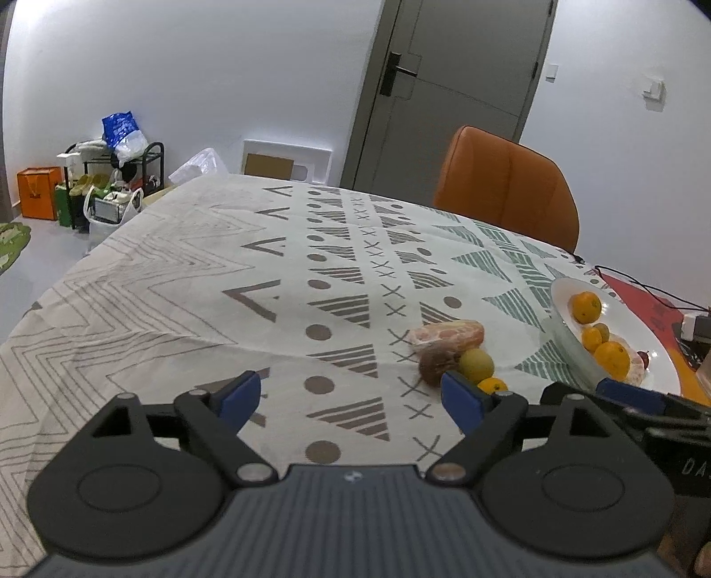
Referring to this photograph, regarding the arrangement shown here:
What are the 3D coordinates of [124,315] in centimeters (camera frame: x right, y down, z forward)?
(-16.1, 1.3, 19.3)

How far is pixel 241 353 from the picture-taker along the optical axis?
0.198 m

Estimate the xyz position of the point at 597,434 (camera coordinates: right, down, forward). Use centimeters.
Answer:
(6.8, 3.8, 6.7)

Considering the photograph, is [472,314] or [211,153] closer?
[472,314]

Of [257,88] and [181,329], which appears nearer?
[181,329]

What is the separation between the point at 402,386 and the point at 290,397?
73mm

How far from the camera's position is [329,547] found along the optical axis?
0.040 m

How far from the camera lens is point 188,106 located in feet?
4.348

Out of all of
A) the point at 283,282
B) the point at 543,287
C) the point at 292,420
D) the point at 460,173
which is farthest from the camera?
the point at 460,173

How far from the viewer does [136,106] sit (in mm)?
1271

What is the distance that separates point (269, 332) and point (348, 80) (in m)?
1.530

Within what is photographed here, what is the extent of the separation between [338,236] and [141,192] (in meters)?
1.414

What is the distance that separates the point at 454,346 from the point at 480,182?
610 millimetres

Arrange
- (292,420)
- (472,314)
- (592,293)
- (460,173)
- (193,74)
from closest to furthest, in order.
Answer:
1. (292,420)
2. (472,314)
3. (592,293)
4. (460,173)
5. (193,74)

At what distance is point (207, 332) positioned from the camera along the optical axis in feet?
0.664

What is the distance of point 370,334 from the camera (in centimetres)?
24.3

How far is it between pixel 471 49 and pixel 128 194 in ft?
5.874

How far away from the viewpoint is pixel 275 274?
26.6 cm

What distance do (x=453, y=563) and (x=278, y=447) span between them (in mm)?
135

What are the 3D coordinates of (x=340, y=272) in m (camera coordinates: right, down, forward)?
(-0.011, -0.022, 0.291)

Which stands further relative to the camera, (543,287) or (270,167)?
(270,167)

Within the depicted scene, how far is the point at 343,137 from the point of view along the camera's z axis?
58.85 inches

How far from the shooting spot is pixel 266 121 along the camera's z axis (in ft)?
4.673
